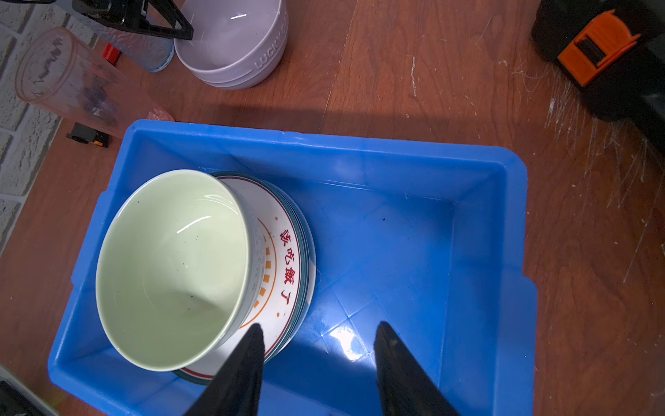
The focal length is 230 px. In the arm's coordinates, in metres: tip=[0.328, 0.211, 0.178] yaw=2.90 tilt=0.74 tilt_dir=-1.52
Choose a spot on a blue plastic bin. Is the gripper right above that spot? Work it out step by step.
Blue plastic bin: pixel (414, 210)
Spot straight below the gripper: (354, 289)
Offset right in the picture ≈ 0.066 m
Offset up in the picture ≈ 0.078 m
Picture right, in the arm's axes = (cos(yaw), sin(yaw)) = (cos(2.90), sin(2.90)) = (-0.971, 0.239)
Picture up, in the arm's axes = (-sin(yaw), cos(yaw)) = (-0.239, -0.971)
Move = offset right * picture right + offset up * picture up = 0.066 * (-0.971, 0.239) + 0.078 * (-0.239, -0.971) = (-0.083, -0.060) m
New position = tip + move = (0.328, 0.211) + (-0.083, -0.060) = (0.245, 0.151) m
Length of the move = sqrt((-0.083)^2 + (-0.060)^2) = 0.102 m
Lined up (within 0.02 m)? 0.102 >= 0.02, so no
